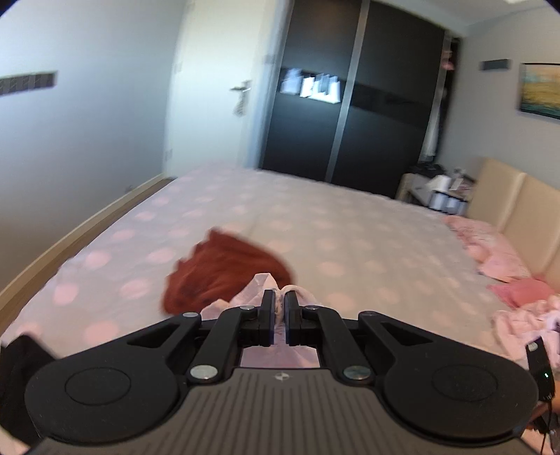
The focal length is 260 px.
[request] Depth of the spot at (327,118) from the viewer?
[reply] The distance from the camera to the spot at (327,118) is 226.1 cm.
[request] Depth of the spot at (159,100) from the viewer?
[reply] The distance from the camera to the spot at (159,100) is 201.2 cm.
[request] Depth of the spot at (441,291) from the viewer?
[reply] The distance from the camera to the spot at (441,291) is 78.1 cm.
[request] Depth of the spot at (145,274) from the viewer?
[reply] The distance from the camera to the spot at (145,274) is 59.0 cm.
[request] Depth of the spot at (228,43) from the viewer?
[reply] The distance from the camera to the spot at (228,43) is 193.3 cm.
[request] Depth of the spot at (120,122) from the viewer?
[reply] The distance from the camera to the spot at (120,122) is 155.0 cm.
